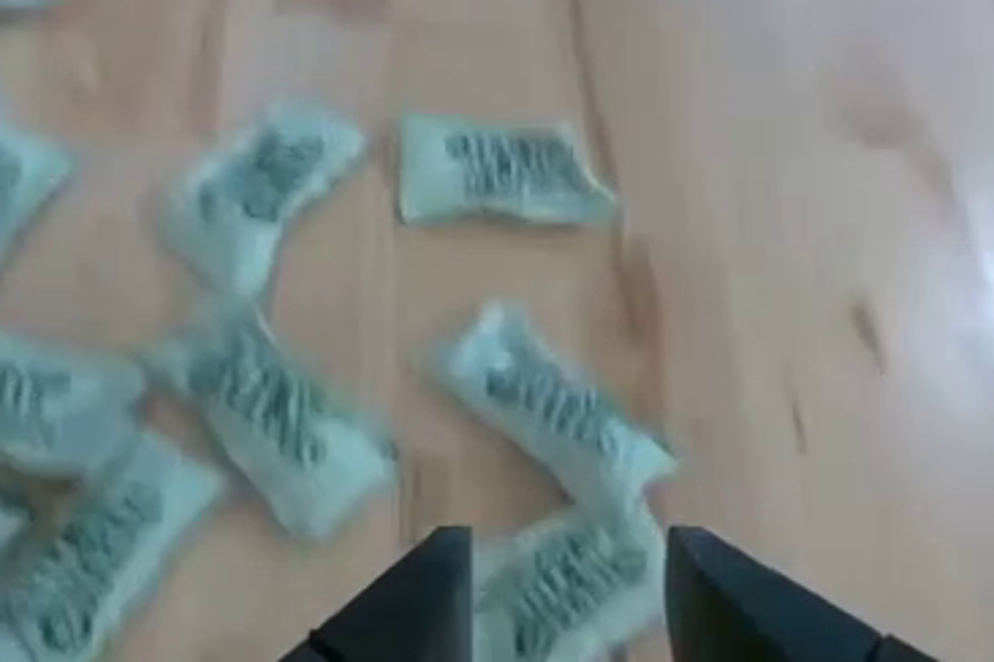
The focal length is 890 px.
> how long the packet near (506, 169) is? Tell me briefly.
2.0 inches end to end.
